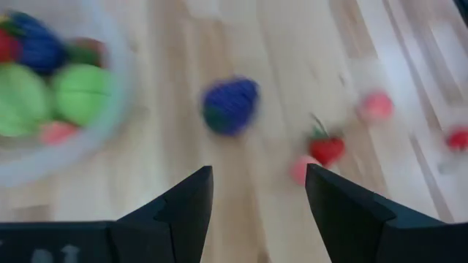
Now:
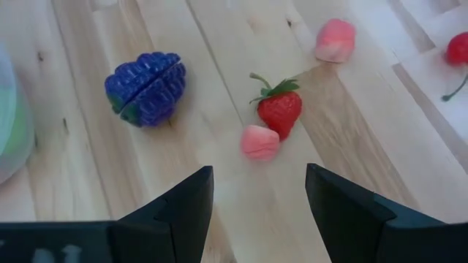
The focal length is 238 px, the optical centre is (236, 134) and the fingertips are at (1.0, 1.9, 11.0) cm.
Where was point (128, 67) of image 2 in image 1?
[226, 87]
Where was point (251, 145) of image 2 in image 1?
[301, 171]
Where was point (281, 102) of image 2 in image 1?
[328, 143]
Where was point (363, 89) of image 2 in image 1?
[386, 148]
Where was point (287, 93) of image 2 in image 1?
[333, 138]
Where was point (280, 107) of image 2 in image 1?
[327, 146]
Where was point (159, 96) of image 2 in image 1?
[239, 112]
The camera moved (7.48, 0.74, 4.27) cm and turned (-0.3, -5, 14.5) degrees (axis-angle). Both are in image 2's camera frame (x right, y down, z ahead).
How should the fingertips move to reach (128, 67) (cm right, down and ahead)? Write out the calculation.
Match in image 1: (226, 87)
Lens distortion: small
With the camera's turn undone = (226, 87) rotated by (0.3, 5, -14.5) degrees = (235, 87)
Disparity in x = 235 - 128 = 107 px
Pixels from centre = 235 - 236 = -1 px
Depth = (focal length * move right - pixels from centre * move ahead) / disparity = (238 * 7.48 - (-1) * 4.27) / 107 = (1780.24 - (-4.27)) / 107 = 1784.51 / 107 = 16.7 cm
Right of the camera = (x - centre x) * depth / focal length = (128 - 236) * 16.7 / 238 = -7.6 cm
Down from the camera = (y - centre y) * depth / focal length = (67 - 134) * 16.7 / 238 = -4.7 cm
From the fingertips = (right, down, depth) - fingertips = (-7.6, -4.7, 16.7) - (1.0, 1.9, 11.0) = (-8.6, -6.6, 5.7) cm
Between the fingers? no
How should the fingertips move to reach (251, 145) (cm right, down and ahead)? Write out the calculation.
Match in image 1: (301, 171)
Lens distortion: small
With the camera's turn undone = (301, 171) rotated by (0.3, 5, -14.5) degrees = (331, 150)
Disparity in x = 331 - 251 = 80 px
Pixels from centre = 331 - 236 = 95 px
Depth = (focal length * move right - pixels from centre * move ahead) / disparity = (238 * 7.48 - 95 * 4.27) / 80 = (1780.24 - 405.65) / 80 = 1374.59 / 80 = 17.2 cm
Right of the camera = (x - centre x) * depth / focal length = (251 - 236) * 17.2 / 238 = 1.1 cm
Down from the camera = (y - centre y) * depth / focal length = (145 - 134) * 17.2 / 238 = 0.8 cm
From the fingertips = (right, down, depth) - fingertips = (1.1, 0.8, 17.2) - (1.0, 1.9, 11.0) = (0.1, -1.1, 6.2) cm
Between the fingers? no
